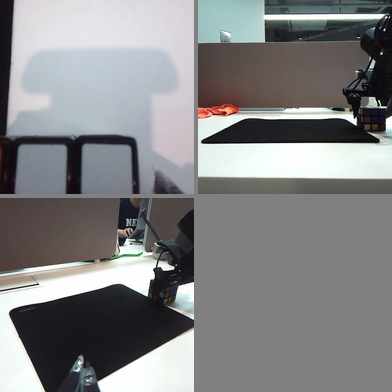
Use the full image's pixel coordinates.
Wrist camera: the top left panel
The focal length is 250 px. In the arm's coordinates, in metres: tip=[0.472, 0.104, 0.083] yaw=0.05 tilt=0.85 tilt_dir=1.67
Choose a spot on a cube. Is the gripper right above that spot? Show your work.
Cube: at (44, 169)
Where the gripper would land: (54, 170)
Offset right in the picture ≈ 0.000 m
Offset up in the picture ≈ 0.001 m
Picture right, in the arm's axes = (cos(yaw), sin(yaw)) = (cos(0.05), sin(0.05)) = (0.999, 0.050)
Picture up, in the arm's axes = (-sin(yaw), cos(yaw)) = (-0.050, 0.999)
Move = offset right · picture right + offset up · picture up = 0.000 · (0.999, 0.050) + 0.001 · (-0.050, 0.999) = (0.000, 0.001) m
Goal = tip + move = (0.472, 0.104) + (0.000, 0.001) = (0.472, 0.105) m
Distance to move = √(0.000² + 0.001²) = 0.001 m
Lined up (within 0.02 m)? 0.001 < 0.02, so yes
